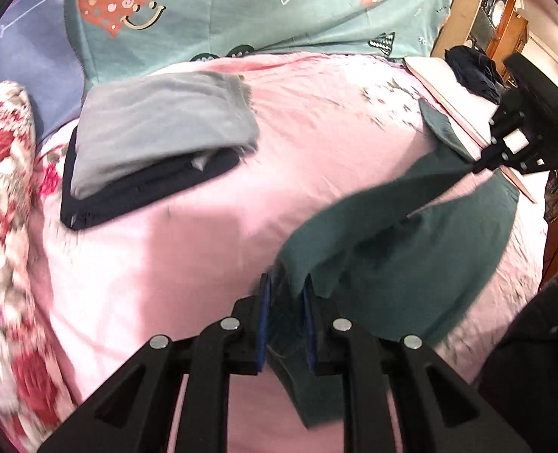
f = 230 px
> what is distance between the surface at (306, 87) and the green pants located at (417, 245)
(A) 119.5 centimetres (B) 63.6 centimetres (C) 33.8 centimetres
(C) 33.8 centimetres
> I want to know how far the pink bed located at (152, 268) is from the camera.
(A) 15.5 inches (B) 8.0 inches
(B) 8.0 inches
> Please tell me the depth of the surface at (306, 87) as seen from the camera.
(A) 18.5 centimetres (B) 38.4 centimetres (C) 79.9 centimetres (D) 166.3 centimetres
(B) 38.4 centimetres
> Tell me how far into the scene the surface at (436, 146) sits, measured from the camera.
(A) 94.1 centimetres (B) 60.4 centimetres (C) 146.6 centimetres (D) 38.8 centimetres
(D) 38.8 centimetres
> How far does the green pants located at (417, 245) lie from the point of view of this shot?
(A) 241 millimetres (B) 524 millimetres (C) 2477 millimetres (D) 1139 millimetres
(A) 241 millimetres
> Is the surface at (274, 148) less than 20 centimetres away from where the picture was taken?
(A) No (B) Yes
(A) No
